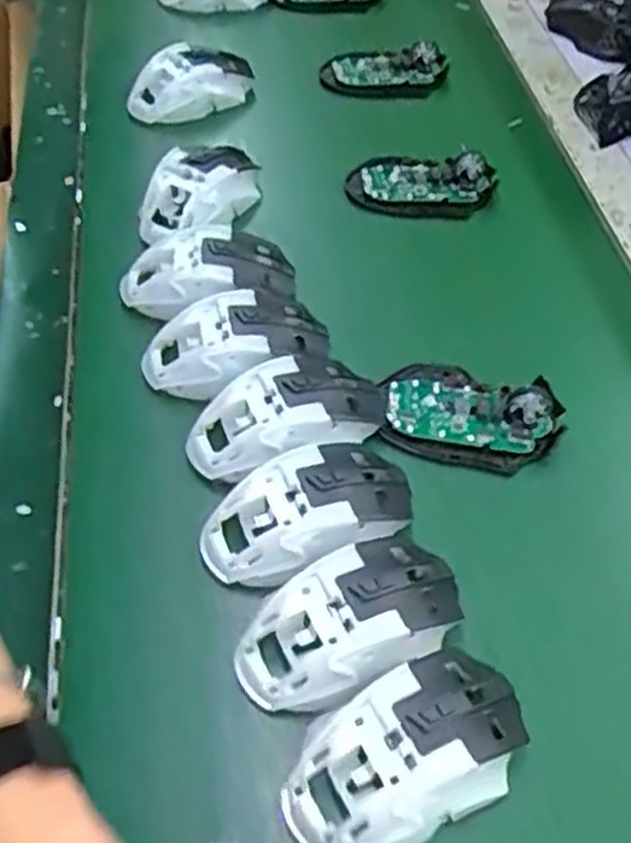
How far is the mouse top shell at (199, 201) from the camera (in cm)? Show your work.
Opposite edges: (143, 196), (262, 196)
True size ≈ 9.2 cm
Apparent size = 262 - 143 = 119 px
Focal length ≈ 840 px
Distance = focal length * true size / apparent size = 840 * 9.2 / 119 = 64.9 cm
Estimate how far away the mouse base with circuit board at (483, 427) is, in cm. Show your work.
Opposite edges: (386, 410), (564, 430)
True size ≈ 11.0 cm
Apparent size = sqrt((564 - 386)^2 + (430 - 410)^2) = 179 px
Distance = focal length * true size / apparent size = 840 * 11.0 / 179 = 51.6 cm
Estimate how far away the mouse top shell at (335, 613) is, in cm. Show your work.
Opposite edges: (239, 683), (448, 566)
True size ≈ 12.0 cm
Apparent size = sqrt((448 - 239)^2 + (683 - 566)^2) = 240 px
Distance = focal length * true size / apparent size = 840 * 12.0 / 240 = 42.0 cm
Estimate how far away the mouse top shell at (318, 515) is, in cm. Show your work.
Opposite edges: (201, 558), (400, 468)
True size ≈ 11.9 cm
Apparent size = sqrt((400 - 201)^2 + (558 - 468)^2) = 218 px
Distance = focal length * true size / apparent size = 840 * 11.9 / 218 = 45.9 cm
